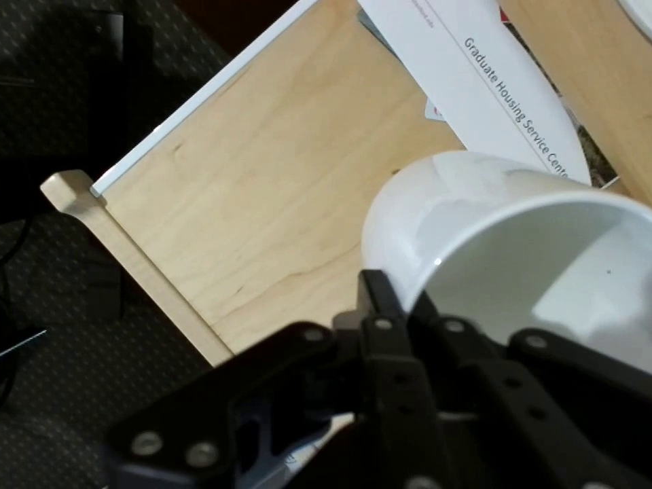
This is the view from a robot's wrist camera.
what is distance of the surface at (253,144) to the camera 35.5 centimeters.
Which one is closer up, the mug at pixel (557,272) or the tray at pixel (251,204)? The mug.
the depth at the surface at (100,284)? 107.1 centimeters.
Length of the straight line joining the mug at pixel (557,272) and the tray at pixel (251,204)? 22.1 centimeters.
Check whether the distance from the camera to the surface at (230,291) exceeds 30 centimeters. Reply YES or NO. YES.
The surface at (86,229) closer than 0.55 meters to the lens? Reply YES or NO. NO.
